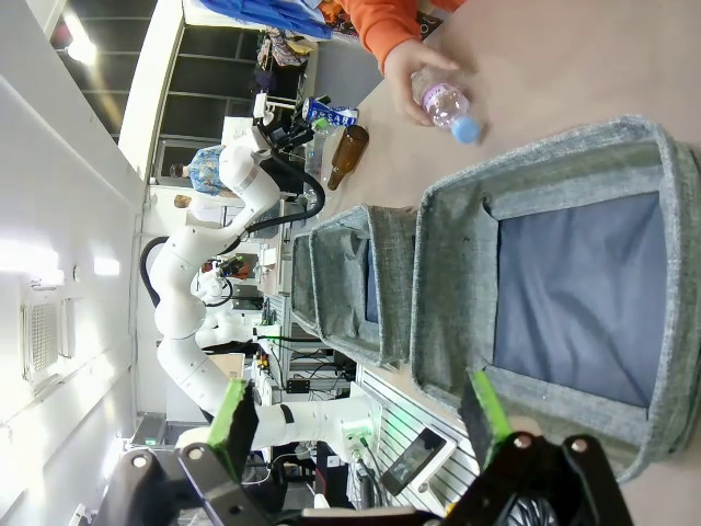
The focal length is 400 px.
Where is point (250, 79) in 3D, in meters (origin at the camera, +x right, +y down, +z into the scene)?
(-1.362, -2.601, 4.808)

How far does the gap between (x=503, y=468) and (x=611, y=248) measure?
0.862 feet

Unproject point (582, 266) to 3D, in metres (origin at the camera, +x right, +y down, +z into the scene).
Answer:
(0.199, -0.004, 0.300)

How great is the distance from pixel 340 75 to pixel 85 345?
3.968 metres

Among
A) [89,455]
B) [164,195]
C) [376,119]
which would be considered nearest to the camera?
[376,119]

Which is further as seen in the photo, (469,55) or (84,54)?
(84,54)

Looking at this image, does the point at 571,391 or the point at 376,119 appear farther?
the point at 376,119

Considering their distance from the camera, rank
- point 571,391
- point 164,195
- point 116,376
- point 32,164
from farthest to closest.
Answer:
point 164,195, point 116,376, point 32,164, point 571,391

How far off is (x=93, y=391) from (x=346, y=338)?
4.369 m

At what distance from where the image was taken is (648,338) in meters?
0.228

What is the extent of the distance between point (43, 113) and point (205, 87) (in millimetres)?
2744

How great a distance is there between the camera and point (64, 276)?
121.67 inches

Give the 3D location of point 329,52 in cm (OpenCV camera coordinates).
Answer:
(-25.6, -261.0, 420.5)

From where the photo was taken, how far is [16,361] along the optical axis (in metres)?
2.218

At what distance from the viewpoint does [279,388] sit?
97.58 inches

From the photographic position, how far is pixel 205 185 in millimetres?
3876

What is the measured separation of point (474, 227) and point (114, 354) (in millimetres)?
5235

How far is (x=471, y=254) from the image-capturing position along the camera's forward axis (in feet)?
1.432

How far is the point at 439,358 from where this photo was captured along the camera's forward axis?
0.419 m

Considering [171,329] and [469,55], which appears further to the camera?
[171,329]

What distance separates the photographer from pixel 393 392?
944 millimetres

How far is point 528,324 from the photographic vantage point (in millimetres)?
361

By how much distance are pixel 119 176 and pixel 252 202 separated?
4158mm
